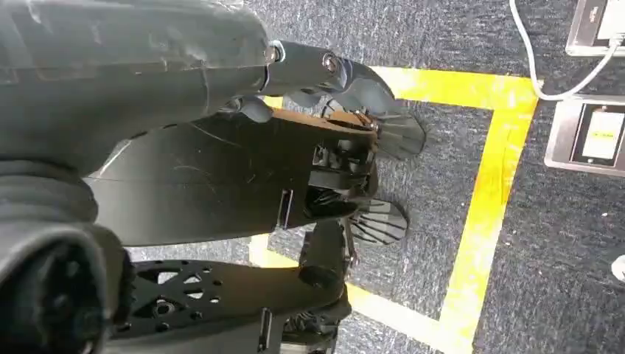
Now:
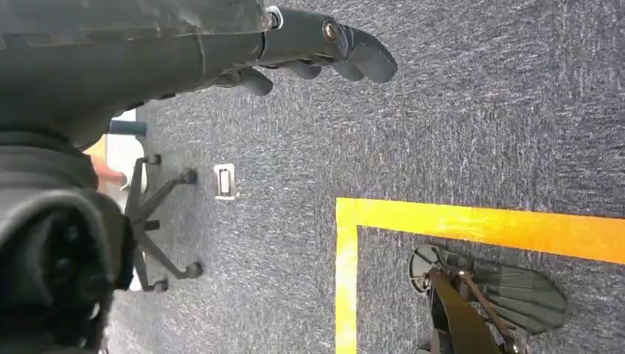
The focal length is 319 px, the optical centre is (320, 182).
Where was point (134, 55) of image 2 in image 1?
moved
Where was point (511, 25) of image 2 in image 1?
out of view
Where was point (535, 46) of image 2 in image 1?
out of view
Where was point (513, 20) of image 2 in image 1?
out of view
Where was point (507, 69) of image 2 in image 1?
out of view
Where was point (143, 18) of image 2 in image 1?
moved
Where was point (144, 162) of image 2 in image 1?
out of view
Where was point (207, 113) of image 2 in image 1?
out of view
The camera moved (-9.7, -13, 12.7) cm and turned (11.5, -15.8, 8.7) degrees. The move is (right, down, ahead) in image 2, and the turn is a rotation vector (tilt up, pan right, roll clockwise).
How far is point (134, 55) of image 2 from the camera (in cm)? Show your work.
Same point in image 1: it moved, so can't triangulate
Depth by eye: about 17.3 cm
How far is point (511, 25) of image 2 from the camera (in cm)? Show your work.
Same point in image 1: out of view, so can't triangulate
Depth by eye: about 60.1 cm
